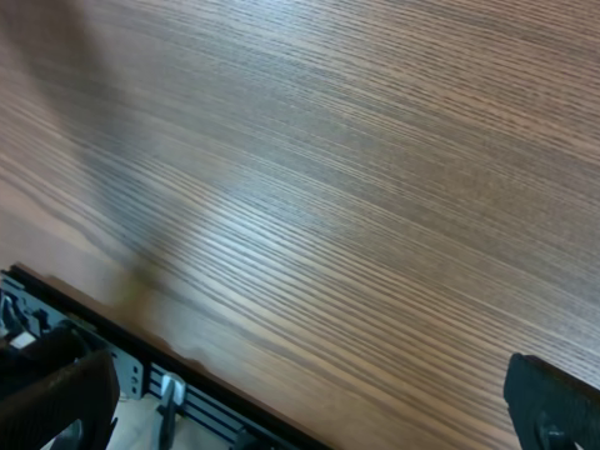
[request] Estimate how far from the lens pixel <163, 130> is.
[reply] 36.7 centimeters.
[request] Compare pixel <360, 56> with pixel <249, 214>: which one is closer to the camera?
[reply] Pixel <360, 56>.
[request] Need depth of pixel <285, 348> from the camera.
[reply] 39.6 centimeters.
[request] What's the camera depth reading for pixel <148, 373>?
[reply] 46.8 centimeters.
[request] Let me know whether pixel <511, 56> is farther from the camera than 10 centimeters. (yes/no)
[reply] Yes.
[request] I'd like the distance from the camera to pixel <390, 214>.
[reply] 30.3 centimeters.
